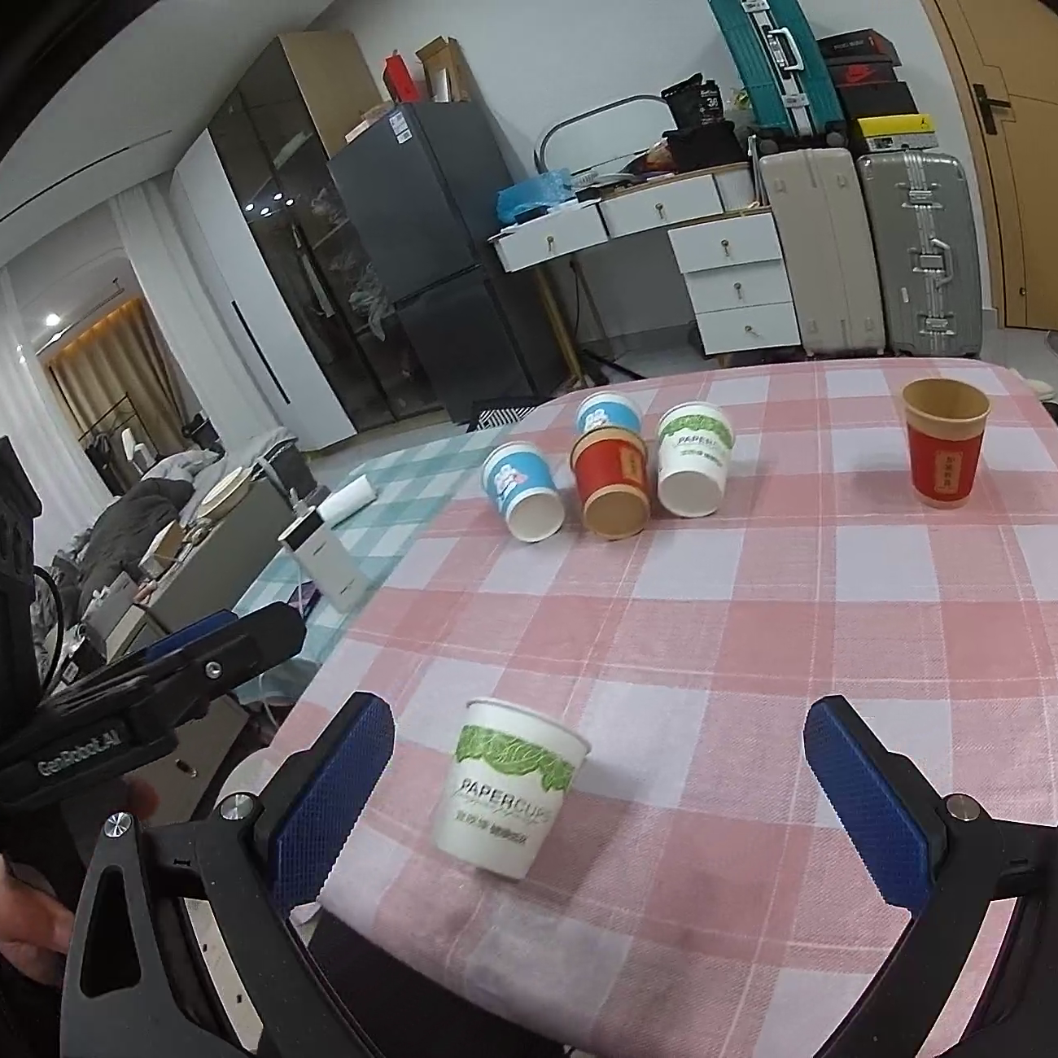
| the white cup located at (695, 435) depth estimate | 406mm |
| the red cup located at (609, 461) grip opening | 60mm |
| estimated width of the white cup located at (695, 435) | 61mm |
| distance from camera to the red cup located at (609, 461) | 422mm |
